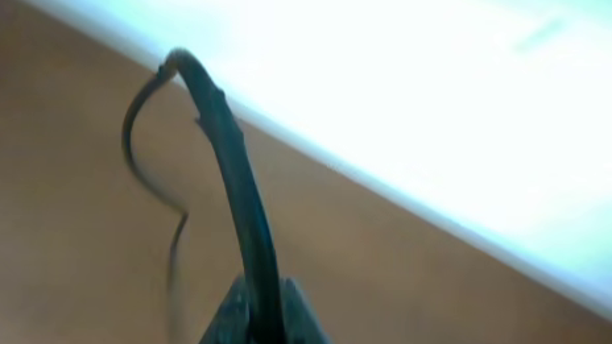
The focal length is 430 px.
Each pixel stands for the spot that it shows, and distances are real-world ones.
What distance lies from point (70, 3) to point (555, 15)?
742mm

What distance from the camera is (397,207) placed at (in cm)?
67.2

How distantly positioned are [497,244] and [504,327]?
0.12 metres

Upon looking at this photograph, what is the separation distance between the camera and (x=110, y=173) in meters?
0.59

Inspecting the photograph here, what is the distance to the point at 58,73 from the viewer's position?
64.9 cm

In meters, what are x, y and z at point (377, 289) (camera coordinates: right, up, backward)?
(0.096, -0.159, -0.605)

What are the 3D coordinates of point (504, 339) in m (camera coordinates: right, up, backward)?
(0.266, -0.225, -0.613)

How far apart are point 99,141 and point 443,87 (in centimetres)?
48.3

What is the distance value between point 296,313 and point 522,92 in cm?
48.2

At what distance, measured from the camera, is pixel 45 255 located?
1.723 ft

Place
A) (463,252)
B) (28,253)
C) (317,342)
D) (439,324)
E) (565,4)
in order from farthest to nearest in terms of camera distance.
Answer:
(463,252), (439,324), (28,253), (565,4), (317,342)

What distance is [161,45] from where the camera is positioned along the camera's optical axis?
2.323 feet

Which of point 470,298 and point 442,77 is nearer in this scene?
point 442,77

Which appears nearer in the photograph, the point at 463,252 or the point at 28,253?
the point at 28,253

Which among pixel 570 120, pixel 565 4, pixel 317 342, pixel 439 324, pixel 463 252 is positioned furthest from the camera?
pixel 463 252

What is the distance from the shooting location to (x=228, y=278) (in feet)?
1.86

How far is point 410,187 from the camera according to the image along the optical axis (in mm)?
686

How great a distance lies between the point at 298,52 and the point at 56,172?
0.38 meters

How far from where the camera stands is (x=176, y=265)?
55.7 centimetres

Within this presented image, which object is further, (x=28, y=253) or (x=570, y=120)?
(x=28, y=253)

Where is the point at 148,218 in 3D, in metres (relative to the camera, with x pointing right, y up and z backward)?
(-0.217, -0.063, -0.577)

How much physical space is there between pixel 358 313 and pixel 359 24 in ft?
1.21

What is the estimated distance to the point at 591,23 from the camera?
1.295 feet
